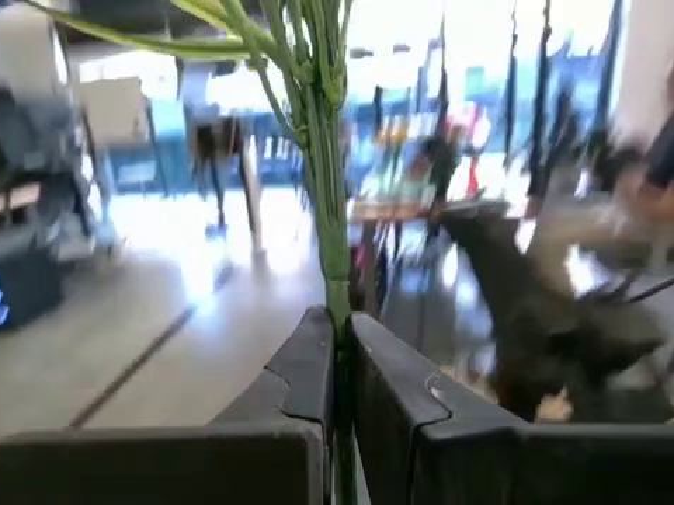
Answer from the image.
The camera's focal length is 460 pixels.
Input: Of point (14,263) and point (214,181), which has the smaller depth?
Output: point (14,263)
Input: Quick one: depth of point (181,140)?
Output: 3.94 meters
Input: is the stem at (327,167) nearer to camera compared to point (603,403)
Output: yes
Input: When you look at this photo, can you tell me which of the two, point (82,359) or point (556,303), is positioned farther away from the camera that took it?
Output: point (82,359)
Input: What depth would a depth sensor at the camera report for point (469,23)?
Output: 2.98 meters
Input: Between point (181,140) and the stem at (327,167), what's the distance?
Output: 4.19 meters
